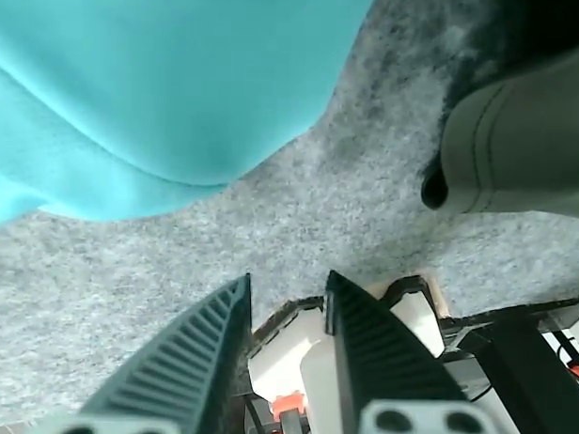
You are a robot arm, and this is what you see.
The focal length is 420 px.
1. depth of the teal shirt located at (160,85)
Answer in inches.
Roughly 3.6 inches
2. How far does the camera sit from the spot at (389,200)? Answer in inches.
Roughly 6.3 inches
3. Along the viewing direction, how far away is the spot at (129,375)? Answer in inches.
Roughly 3.5 inches
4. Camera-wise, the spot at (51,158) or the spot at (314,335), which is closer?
The spot at (51,158)
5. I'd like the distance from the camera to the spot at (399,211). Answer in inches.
Roughly 6.6 inches
